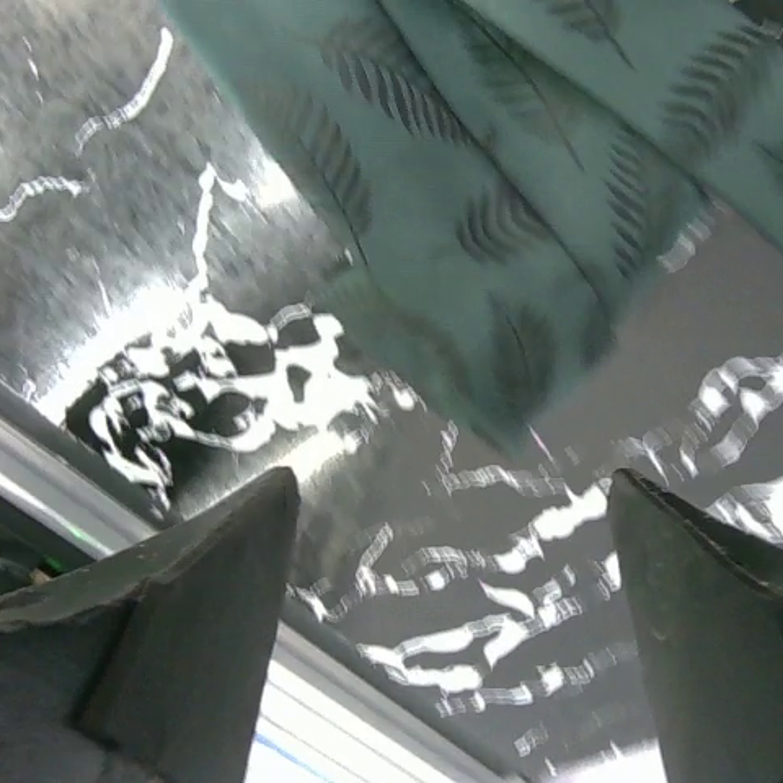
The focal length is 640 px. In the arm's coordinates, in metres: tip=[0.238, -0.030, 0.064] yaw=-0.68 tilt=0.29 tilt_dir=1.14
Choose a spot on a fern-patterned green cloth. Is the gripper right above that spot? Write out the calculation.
Fern-patterned green cloth: at (506, 155)
Spot straight below the gripper: (466, 364)
Offset right in the image ≈ 0.010 m
Offset up in the image ≈ 0.061 m
Image right, in the arm's axes = (cos(yaw), sin(yaw)) = (cos(-0.68), sin(-0.68)) = (0.778, -0.629)
Image up, in the arm's axes = (-sin(yaw), cos(yaw)) = (0.629, 0.778)
Move = offset right × image right + offset up × image up = 0.010 × (0.778, -0.629) + 0.061 × (0.629, 0.778) = (0.046, 0.041) m
New position = tip + move = (0.238, -0.030) + (0.046, 0.041) = (0.284, 0.011) m
Distance to move = √(0.046² + 0.041²) = 0.062 m
Lined up (within 0.02 m)? 0.062 ≥ 0.02, so no
